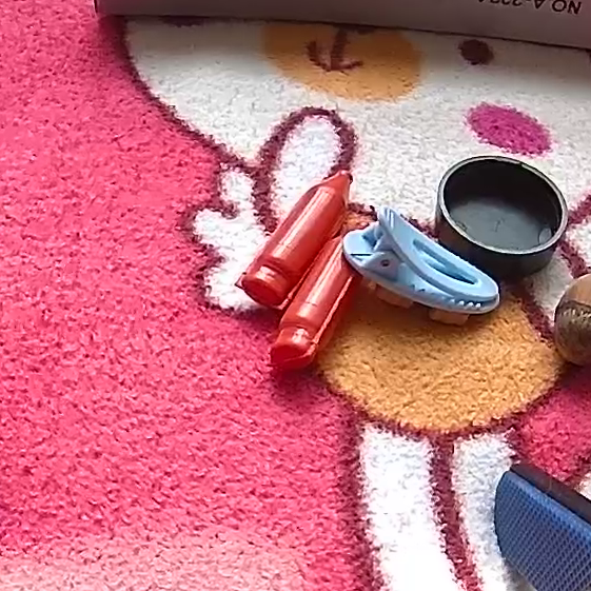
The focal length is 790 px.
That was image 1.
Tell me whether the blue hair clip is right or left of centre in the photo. Right
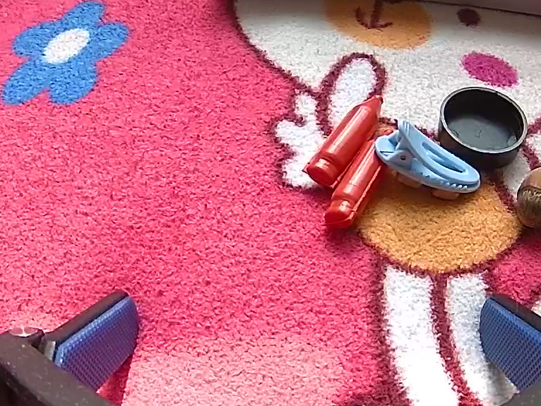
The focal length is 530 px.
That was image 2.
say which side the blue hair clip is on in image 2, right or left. Right
